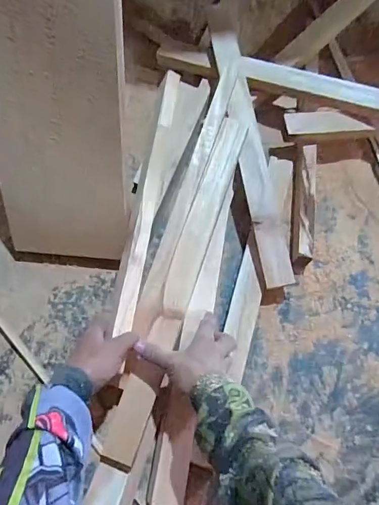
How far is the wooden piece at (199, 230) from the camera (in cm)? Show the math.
Opposite edges: (235, 121), (167, 317)
True size: about 33.2 cm
Size in the image = sqrt((235 - 167)^2 + (317 - 121)^2) = 207 px
Focal length: about 390 px
Distance = focal length * true size / size in the image = 390 * 33.2 / 207 = 62.6 cm
